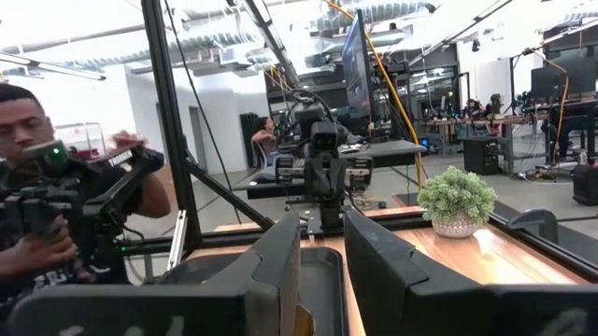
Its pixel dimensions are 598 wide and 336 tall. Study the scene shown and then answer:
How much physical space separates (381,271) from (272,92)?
5.50 meters

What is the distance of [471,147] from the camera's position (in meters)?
4.60

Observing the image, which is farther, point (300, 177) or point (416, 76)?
point (416, 76)

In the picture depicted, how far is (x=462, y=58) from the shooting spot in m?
5.15

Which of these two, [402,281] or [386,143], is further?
[386,143]

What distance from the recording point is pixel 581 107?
11.626 feet

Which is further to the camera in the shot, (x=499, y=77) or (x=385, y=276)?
(x=499, y=77)

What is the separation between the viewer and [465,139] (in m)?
4.70

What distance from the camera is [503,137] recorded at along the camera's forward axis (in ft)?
14.28

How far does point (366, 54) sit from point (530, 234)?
2.683 feet

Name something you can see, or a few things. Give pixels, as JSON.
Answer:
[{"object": "person", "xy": [54, 248]}]

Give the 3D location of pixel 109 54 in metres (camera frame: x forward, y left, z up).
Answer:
(4.622, 2.894, 1.783)

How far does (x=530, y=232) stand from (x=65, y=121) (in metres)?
5.77

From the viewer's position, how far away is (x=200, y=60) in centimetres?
515.3

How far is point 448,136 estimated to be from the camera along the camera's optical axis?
210.94 inches

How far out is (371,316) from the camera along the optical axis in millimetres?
79

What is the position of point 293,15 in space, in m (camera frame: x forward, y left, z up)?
(4.257, 0.044, 2.190)

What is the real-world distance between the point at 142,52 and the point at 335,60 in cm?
315.8
